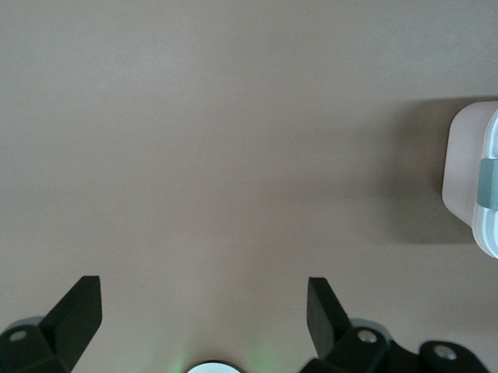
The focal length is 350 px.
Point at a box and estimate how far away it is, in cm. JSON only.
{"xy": [482, 181], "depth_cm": 45.3}
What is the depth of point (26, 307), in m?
0.70
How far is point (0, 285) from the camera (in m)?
0.69
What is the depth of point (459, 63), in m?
0.56
